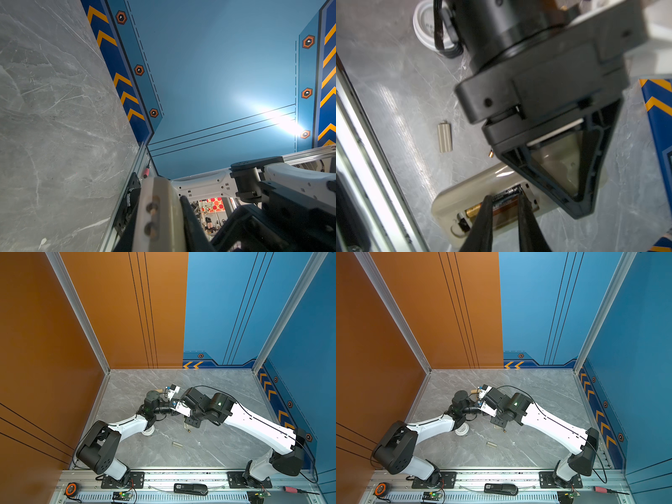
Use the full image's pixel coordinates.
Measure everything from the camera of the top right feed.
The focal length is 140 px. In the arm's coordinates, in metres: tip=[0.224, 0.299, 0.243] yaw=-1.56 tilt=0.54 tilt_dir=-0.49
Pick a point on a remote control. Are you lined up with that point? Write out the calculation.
Remote control: pixel (464, 196)
Spot straight below the gripper: (502, 196)
Gap right in the picture ≈ -0.027 m
Gap up in the picture ≈ 0.000 m
Picture right, in the arm's axes = (cos(yaw), sin(yaw)) = (cos(-1.56), sin(-1.56)) = (0.011, -1.000)
Picture up, in the arm's axes = (-sin(yaw), cos(yaw)) = (1.000, 0.011)
Move = gap right · picture right + gap up · picture up = -0.027 · (0.011, -1.000) + 0.000 · (1.000, 0.011) = (0.000, 0.027) m
Goal = tip + move = (0.224, 0.299) + (0.000, 0.027) = (0.224, 0.326) m
Distance to move = √(0.000² + 0.027²) = 0.027 m
Lined up (within 0.02 m)? 0.027 ≥ 0.02, so no
